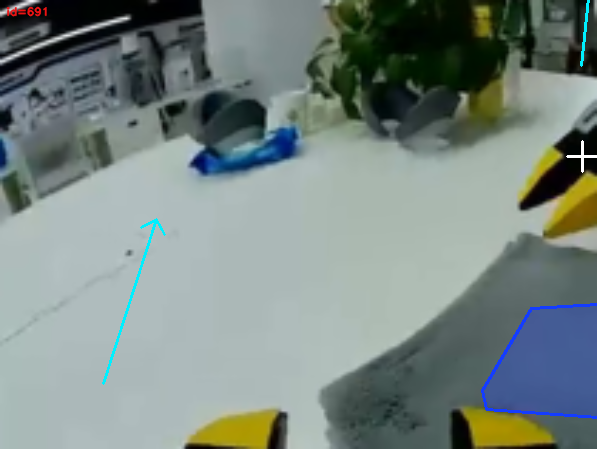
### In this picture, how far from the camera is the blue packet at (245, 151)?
23.1 inches.

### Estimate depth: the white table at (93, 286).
13.8 inches.

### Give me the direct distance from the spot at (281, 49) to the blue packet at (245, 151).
109.1 inches.

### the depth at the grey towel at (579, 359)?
6.0 inches.

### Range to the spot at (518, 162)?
16.8 inches.

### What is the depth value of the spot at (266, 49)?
116.3 inches.

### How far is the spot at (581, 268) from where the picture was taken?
8.3 inches.

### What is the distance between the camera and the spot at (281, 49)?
118.4 inches.

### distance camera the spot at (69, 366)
9.7 inches.

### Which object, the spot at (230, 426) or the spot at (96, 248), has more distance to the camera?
The spot at (96, 248).

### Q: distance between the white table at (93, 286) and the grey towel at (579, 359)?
16.2 inches.

